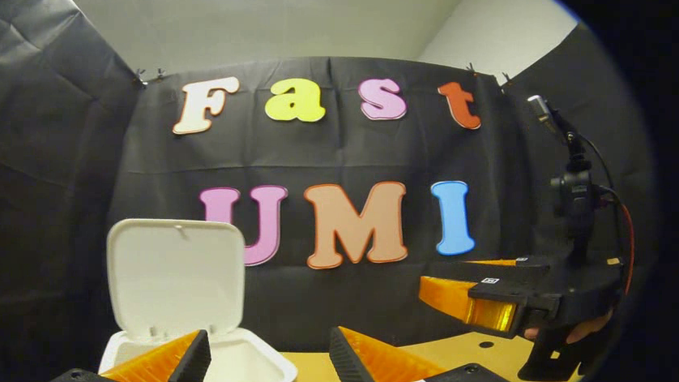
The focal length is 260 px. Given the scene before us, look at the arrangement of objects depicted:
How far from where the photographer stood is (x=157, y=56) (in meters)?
1.659

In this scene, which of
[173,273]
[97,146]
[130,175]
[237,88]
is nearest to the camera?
[173,273]

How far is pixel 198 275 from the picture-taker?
0.304m

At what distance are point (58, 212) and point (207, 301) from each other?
61.6 cm

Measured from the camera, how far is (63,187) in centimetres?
42.0

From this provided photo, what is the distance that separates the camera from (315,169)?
86.0cm

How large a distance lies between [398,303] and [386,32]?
222.2 cm

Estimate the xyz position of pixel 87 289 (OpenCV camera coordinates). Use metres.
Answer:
(-0.805, 0.372, 0.476)

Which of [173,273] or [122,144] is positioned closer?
[173,273]

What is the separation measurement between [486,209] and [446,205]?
170 millimetres

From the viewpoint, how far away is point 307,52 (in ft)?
6.745

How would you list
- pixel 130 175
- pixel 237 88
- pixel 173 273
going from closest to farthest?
pixel 173 273 < pixel 130 175 < pixel 237 88

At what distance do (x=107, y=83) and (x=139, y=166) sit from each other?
1.410ft

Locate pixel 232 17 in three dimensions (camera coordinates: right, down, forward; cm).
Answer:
(-71.9, -164.0, 150.5)

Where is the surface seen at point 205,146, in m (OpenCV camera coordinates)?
(-0.488, -0.199, 0.846)

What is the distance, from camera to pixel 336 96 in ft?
3.144

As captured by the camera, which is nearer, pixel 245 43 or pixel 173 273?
pixel 173 273

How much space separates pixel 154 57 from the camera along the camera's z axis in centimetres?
165.7

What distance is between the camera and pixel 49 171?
35.7 centimetres

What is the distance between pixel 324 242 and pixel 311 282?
15.4 centimetres

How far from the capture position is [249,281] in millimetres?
738

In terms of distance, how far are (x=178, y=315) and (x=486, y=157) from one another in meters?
1.052

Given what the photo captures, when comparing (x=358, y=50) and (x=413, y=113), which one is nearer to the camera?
(x=413, y=113)
